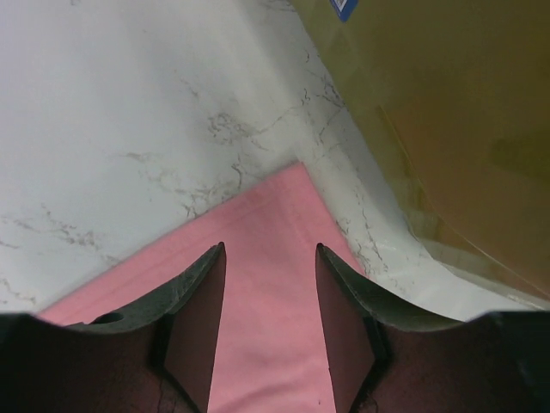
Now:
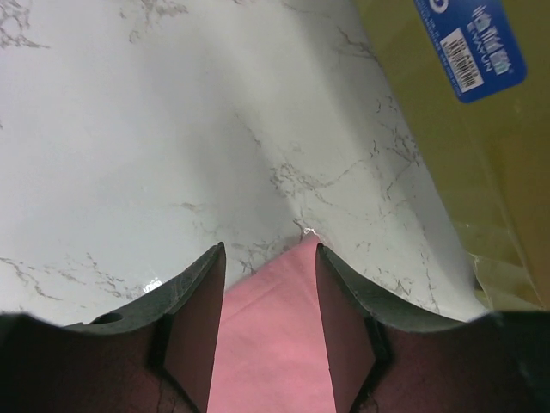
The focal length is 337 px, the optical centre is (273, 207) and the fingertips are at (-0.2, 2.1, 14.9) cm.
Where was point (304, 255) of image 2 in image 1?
[252, 203]
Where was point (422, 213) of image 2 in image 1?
[354, 156]
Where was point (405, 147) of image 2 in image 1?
[334, 94]
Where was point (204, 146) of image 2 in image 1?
[146, 100]
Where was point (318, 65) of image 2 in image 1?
[248, 20]
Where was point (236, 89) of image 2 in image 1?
[173, 46]
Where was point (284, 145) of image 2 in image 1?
[220, 96]
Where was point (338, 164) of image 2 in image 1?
[271, 112]
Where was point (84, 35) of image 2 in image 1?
out of view
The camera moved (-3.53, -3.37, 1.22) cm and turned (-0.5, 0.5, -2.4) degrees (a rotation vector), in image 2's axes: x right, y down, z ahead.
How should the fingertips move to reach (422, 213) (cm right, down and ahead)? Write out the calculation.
Match in image 1: (354, 156)
Lens distortion: small
Corrected for the turn = (354, 156) rotated by (0.5, -0.5, 2.4) degrees = (353, 156)
Shift in x = 353 - 422 = -69 px
Pixels from centre = 353 - 273 = 80 px
Depth = (focal length * move right - pixels from centre * move ahead) / shift = (337 * (-3.53) - 80 * 1.22) / (-69) = (-1189.61 - 97.6) / (-69) = -1287.21 / (-69) = 18.7 cm
Right of the camera = (x - centre x) * depth / focal length = (422 - 273) * 18.7 / 337 = 8.3 cm
Down from the camera = (y - centre y) * depth / focal length = (213 - 207) * 18.7 / 337 = 0.3 cm
Offset = (right, down, depth) - fingertips = (8.3, 0.3, 18.7) - (-0.2, 2.1, 14.9) = (8.5, -1.8, 3.8) cm
Would closing now pinch that exact spot? no
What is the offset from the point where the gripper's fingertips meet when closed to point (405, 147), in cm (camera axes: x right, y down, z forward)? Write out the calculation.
Match in image 1: (334, 94)
Lens distortion: small
Corrected for the turn = (334, 94) rotated by (0.5, -0.5, 2.4) degrees = (336, 94)
Shift in x = 336 - 405 = -69 px
Pixels from centre = 336 - 273 = 63 px
Depth = (focal length * move right - pixels from centre * move ahead) / shift = (337 * (-3.53) - 63 * 1.22) / (-69) = (-1189.61 - 76.86) / (-69) = -1266.47 / (-69) = 18.4 cm
Right of the camera = (x - centre x) * depth / focal length = (405 - 273) * 18.4 / 337 = 7.2 cm
Down from the camera = (y - centre y) * depth / focal length = (147 - 207) * 18.4 / 337 = -3.3 cm
Offset = (right, down, depth) - fingertips = (7.2, -3.3, 18.4) - (-0.2, 2.1, 14.9) = (7.4, -5.4, 3.5) cm
Would closing now pinch that exact spot? no
